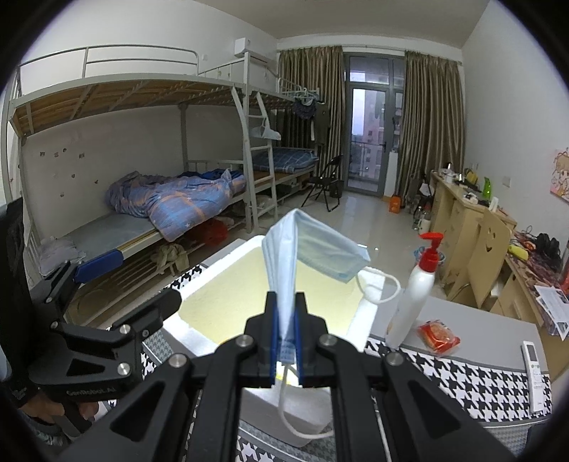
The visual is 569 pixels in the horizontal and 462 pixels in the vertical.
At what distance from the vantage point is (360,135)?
3271 mm

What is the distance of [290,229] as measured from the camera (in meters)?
0.13

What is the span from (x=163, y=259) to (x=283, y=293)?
1.68 metres

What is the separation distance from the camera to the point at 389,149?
311.1cm

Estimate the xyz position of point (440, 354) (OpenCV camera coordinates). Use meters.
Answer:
(0.264, 0.192, 0.263)

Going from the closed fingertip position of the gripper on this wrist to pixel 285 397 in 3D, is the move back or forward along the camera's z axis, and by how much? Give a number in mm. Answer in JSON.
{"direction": "back", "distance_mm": 22}

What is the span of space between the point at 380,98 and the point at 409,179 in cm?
146.1

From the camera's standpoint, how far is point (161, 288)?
1.39 metres

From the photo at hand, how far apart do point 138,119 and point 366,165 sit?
345.5 centimetres

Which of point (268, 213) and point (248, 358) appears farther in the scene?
point (268, 213)

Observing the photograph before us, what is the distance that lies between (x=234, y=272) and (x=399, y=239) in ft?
7.85

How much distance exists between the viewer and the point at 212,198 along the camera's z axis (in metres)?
1.42

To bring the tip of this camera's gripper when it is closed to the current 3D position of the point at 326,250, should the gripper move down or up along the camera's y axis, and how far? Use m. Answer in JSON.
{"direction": "up", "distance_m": 0.031}

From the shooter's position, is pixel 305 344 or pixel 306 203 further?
pixel 306 203

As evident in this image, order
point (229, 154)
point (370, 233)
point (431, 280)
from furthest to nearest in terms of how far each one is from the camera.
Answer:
point (229, 154) → point (370, 233) → point (431, 280)

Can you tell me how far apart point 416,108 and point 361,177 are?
1.61 m

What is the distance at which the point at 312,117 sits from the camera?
8.756 feet

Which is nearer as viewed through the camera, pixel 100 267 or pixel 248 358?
pixel 248 358

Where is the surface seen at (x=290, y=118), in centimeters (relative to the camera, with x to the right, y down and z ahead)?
(10.3, -223.8, 349.0)

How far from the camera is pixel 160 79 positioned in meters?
0.88

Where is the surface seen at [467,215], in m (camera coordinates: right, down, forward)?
(1.321, -0.194, 1.155)

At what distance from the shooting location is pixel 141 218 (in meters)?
1.40

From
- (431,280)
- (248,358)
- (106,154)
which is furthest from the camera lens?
(106,154)

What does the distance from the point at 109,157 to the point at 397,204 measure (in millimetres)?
3604

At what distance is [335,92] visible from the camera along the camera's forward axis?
9.612ft

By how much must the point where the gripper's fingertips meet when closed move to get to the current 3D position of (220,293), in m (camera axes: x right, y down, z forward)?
(-0.070, 0.018, 0.093)

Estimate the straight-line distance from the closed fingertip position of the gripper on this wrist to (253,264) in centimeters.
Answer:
14.1
